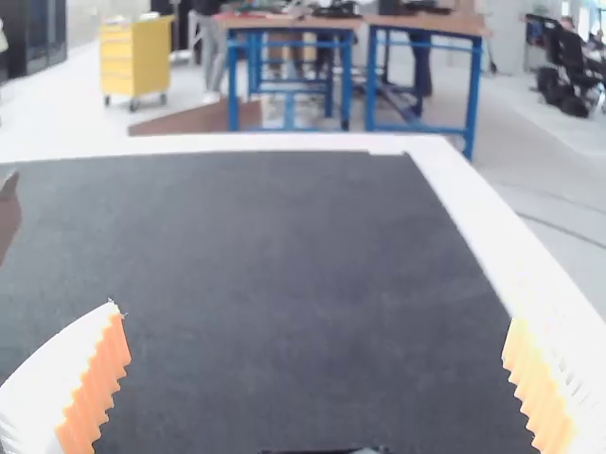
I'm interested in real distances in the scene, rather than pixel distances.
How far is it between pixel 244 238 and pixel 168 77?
4.867 m

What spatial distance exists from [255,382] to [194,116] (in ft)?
10.331

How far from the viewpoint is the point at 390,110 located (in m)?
4.716

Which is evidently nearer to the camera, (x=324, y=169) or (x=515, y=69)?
(x=324, y=169)

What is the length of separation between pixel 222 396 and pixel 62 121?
16.488 feet

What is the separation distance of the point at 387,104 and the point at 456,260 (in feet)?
15.020

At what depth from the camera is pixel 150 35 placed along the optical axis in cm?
462.2

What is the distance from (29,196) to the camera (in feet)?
2.555

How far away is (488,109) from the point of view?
5.652m

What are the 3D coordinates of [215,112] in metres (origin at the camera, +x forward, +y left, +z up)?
(3.459, 0.651, 0.870)

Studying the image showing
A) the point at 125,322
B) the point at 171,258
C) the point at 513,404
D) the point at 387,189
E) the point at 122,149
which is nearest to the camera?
the point at 513,404

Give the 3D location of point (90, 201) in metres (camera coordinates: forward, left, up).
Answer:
(0.753, 0.344, 0.057)

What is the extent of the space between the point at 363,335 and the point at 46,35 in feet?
26.430

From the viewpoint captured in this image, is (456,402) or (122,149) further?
(122,149)

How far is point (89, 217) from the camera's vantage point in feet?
2.304

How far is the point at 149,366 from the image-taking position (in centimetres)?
42.4

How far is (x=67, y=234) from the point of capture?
0.650m

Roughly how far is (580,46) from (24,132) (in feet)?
22.136

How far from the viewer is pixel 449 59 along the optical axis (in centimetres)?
692.0

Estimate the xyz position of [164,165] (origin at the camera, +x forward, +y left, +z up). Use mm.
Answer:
(916, 266, 134)

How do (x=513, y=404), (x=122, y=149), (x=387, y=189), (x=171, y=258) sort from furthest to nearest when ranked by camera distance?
(x=122, y=149)
(x=387, y=189)
(x=171, y=258)
(x=513, y=404)

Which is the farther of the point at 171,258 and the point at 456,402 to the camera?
the point at 171,258

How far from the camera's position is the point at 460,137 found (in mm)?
4120
